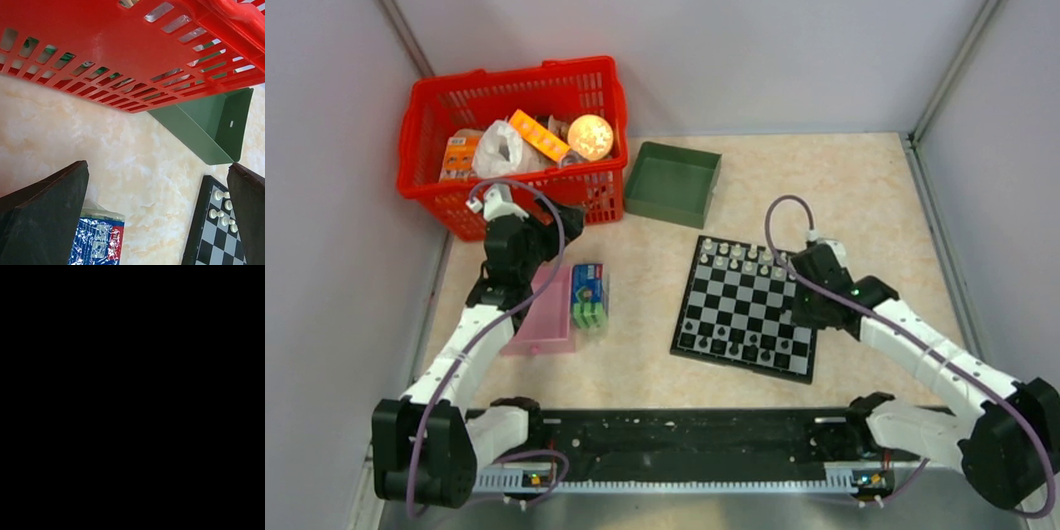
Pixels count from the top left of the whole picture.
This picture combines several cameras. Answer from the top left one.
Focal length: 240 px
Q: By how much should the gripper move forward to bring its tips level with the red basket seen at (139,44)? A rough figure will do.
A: 9 cm.
